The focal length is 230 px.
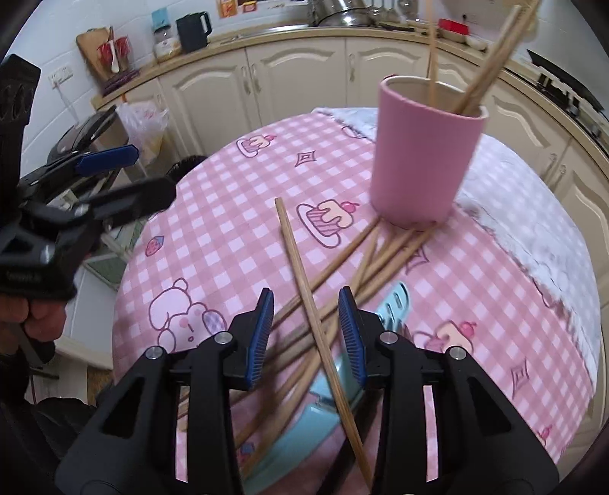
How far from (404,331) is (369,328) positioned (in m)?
0.07

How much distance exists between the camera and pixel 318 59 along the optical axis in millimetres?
816

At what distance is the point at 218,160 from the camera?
0.902ft

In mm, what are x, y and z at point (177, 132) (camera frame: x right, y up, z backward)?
(-663, 526, -998)

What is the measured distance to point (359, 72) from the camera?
2.874 feet

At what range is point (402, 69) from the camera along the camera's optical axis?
33.75 inches

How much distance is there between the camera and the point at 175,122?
95.2cm

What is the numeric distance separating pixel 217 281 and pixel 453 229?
8.25 inches

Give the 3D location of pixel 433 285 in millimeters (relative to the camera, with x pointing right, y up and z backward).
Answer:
(96, -39, -157)

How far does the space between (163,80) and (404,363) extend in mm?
1233

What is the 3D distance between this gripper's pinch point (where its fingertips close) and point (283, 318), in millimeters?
38

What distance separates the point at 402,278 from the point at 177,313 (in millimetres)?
178

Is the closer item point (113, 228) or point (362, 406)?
point (113, 228)

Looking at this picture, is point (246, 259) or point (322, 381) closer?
point (322, 381)

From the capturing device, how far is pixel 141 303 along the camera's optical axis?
166 millimetres

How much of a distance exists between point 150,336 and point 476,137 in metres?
0.28

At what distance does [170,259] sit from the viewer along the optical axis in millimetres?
191

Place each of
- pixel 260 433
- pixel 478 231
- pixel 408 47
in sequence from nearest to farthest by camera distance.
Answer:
pixel 260 433 < pixel 478 231 < pixel 408 47

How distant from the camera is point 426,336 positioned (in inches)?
5.36

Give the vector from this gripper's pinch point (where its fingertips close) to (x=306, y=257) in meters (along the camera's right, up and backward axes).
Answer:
(-0.001, 0.018, -0.054)

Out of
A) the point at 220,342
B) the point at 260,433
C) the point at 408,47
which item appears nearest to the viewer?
the point at 220,342

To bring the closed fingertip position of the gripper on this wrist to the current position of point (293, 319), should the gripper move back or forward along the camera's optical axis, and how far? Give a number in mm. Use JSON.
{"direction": "forward", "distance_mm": 25}

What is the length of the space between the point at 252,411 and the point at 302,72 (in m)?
1.12

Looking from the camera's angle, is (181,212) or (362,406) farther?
(181,212)

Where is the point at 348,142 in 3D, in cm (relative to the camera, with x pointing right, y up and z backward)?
(5.1, 11.3, -27.2)

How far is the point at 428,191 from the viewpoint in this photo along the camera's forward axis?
0.15 meters

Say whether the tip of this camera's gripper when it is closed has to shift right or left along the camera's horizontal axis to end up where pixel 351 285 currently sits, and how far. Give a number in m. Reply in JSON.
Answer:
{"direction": "right", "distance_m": 0.031}
